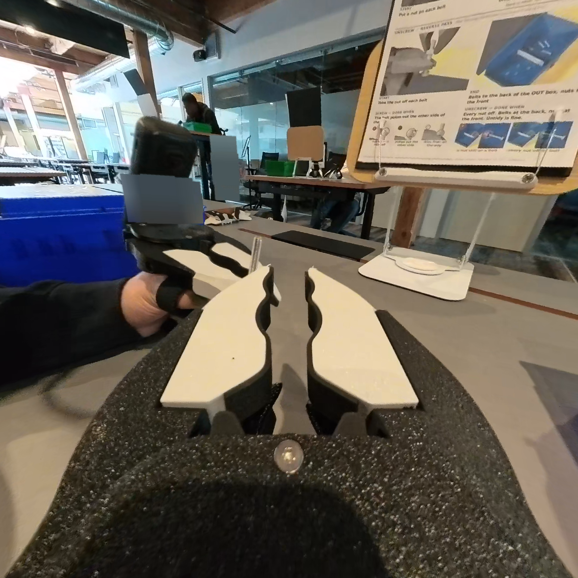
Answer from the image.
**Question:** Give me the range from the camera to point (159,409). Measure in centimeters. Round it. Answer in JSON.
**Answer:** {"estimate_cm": 6}

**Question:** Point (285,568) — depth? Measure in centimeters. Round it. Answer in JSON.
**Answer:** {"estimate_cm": 4}

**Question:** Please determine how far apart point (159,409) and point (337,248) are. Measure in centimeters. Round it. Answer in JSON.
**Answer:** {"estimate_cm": 55}

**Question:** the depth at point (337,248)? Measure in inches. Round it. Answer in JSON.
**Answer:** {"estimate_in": 23}

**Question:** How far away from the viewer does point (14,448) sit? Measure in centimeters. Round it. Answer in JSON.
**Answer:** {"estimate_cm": 16}

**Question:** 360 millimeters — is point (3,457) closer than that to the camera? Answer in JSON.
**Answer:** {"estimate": true}

